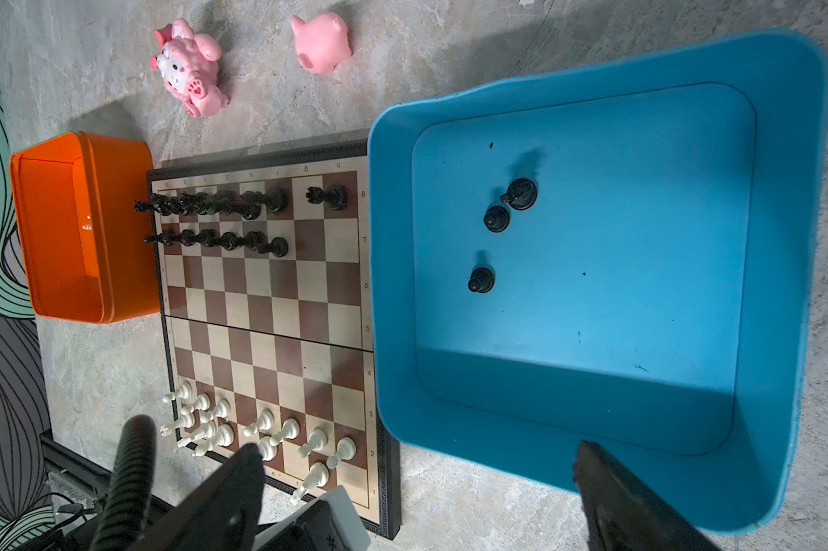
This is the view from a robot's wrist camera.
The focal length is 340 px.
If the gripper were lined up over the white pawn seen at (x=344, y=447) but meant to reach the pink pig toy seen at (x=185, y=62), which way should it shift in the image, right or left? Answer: Left.
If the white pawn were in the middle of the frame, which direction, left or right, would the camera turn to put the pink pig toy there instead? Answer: Left.
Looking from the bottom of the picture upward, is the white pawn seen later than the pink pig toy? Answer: No.
